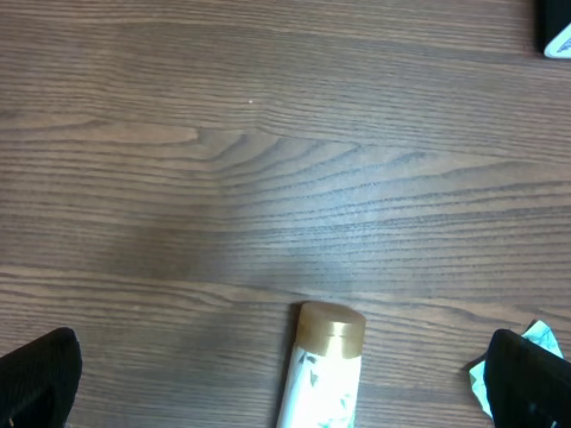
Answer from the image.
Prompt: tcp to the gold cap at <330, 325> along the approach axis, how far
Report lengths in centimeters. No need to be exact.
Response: 13 centimeters more.

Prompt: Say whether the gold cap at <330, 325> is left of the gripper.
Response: Nope.

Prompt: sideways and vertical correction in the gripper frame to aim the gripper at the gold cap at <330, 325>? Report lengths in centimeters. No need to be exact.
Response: It's 4 centimeters to the right and 11 centimeters down in the gripper's frame.

